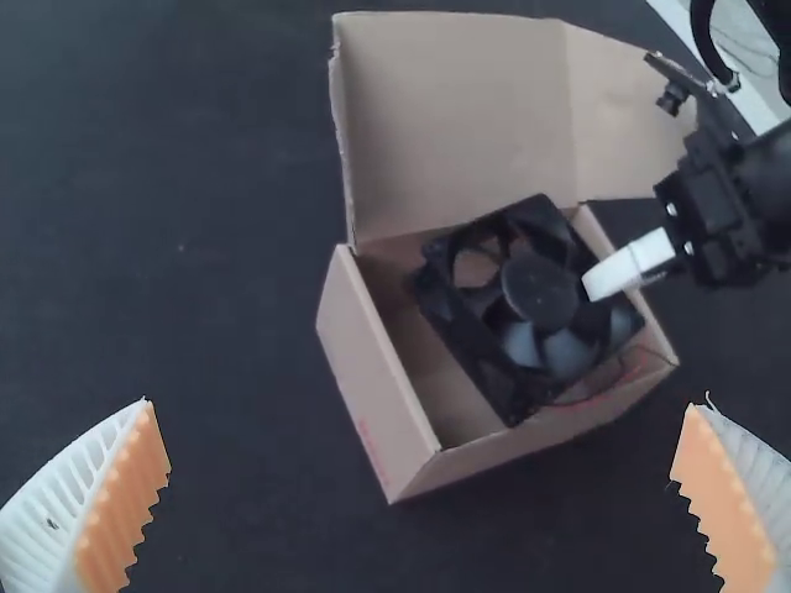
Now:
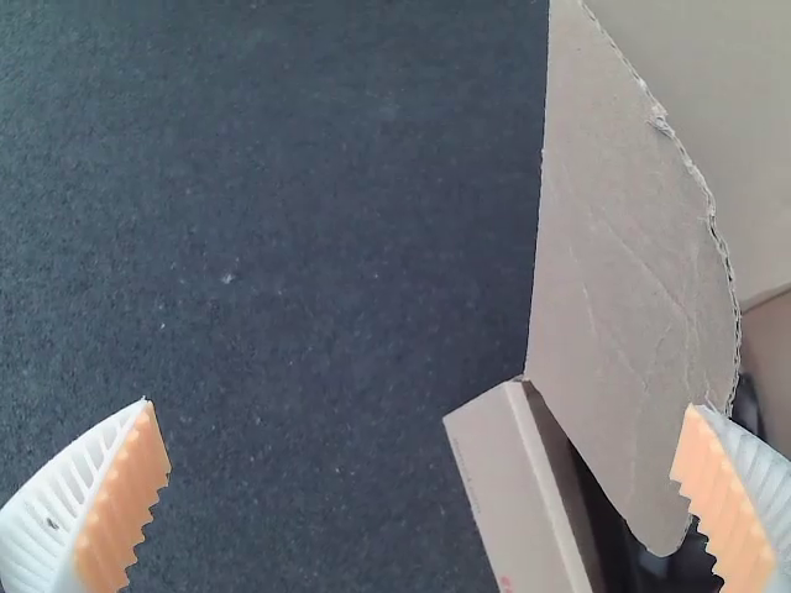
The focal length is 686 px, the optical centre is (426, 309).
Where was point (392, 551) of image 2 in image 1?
[284, 412]
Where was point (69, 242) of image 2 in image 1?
[76, 228]
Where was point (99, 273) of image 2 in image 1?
[96, 245]
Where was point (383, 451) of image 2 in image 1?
[277, 348]
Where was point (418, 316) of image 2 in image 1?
[299, 271]
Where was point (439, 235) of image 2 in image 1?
[313, 226]
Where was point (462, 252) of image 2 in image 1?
[328, 236]
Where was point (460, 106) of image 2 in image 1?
[328, 154]
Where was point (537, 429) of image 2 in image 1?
[358, 271]
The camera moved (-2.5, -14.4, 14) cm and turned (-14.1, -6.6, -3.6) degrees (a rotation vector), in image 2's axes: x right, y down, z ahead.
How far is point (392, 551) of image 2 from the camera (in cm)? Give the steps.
Match in image 1: (284, 412)
Lens distortion: too large to triangulate
Depth ≈ 27.0 cm
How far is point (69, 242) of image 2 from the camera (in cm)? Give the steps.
Match in image 1: (76, 228)
Lens distortion: too large to triangulate
Depth ≈ 27.6 cm
